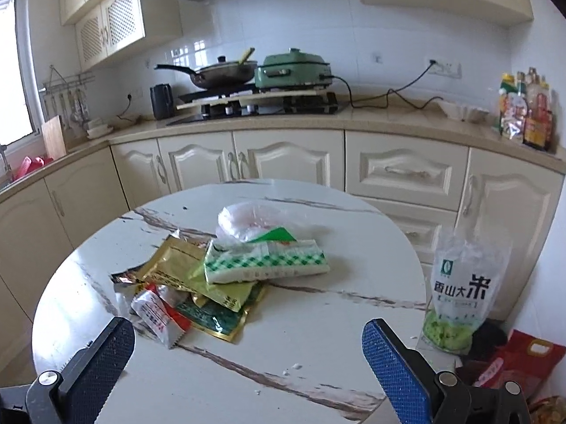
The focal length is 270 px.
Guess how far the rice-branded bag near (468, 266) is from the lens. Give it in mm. 668
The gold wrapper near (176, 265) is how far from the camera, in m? 0.325
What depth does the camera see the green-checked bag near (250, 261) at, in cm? 30.5
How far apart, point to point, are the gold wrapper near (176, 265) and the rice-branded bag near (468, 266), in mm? 878
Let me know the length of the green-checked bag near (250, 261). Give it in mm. 143
